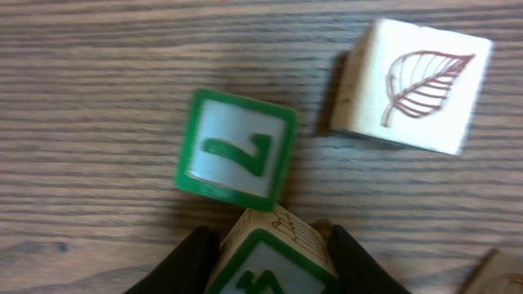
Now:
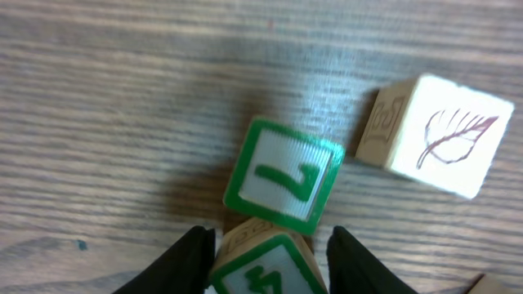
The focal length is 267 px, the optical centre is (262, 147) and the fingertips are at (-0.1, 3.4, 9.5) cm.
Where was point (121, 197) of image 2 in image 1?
[94, 194]
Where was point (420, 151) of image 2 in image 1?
[383, 107]
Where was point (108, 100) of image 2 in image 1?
[71, 97]
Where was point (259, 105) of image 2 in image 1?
[221, 85]
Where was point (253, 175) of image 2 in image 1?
[201, 151]
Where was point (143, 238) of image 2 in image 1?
[120, 235]
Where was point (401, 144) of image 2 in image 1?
[362, 102]
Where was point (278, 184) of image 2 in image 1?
[228, 158]
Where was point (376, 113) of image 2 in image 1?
[344, 77]
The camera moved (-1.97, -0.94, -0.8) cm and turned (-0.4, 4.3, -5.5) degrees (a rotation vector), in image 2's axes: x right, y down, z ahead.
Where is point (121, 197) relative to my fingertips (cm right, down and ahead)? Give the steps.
Match in image 1: (94, 194)
Lens distortion: small
Without the rotation = (94, 194) rotated by (0.4, -4.3, 5.5) degrees = (61, 176)
Parallax in x = 61 - 121 = -60 px
Pixels from centre = 61 - 262 = -201 px
Depth = (focal length * move right - pixels from centre * move ahead) / parallax = (267 * (-1.97) - (-201) * (-0.8)) / (-60) = (-525.99 - 160.8) / (-60) = -686.79 / (-60) = 11.4 cm
Right of the camera = (x - centre x) * depth / focal length = (121 - 262) * 11.4 / 267 = -6.0 cm
Down from the camera = (y - centre y) * depth / focal length = (197 - 147) * 11.4 / 267 = 2.1 cm
From the fingertips = (right, down, depth) - fingertips = (-6.0, 2.1, 11.4) - (-0.1, 3.4, 9.5) = (-5.9, -1.3, 1.9) cm
Would closing now pinch that exact spot? no
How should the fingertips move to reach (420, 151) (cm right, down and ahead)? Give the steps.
Match in image 1: (383, 107)
Lens distortion: small
Without the rotation = (383, 107) rotated by (0.4, -4.3, 5.5) degrees = (363, 117)
Parallax in x = 363 - 420 = -57 px
Pixels from centre = 363 - 262 = 101 px
Depth = (focal length * move right - pixels from centre * move ahead) / parallax = (267 * (-1.97) - 101 * (-0.8)) / (-57) = (-525.99 - (-80.8)) / (-57) = -445.19 / (-57) = 7.8 cm
Right of the camera = (x - centre x) * depth / focal length = (420 - 262) * 7.8 / 267 = 4.6 cm
Down from the camera = (y - centre y) * depth / focal length = (151 - 147) * 7.8 / 267 = 0.1 cm
From the fingertips = (right, down, depth) - fingertips = (4.6, 0.1, 7.8) - (-0.1, 3.4, 9.5) = (4.7, -3.3, -1.7) cm
Would closing now pinch that exact spot? no
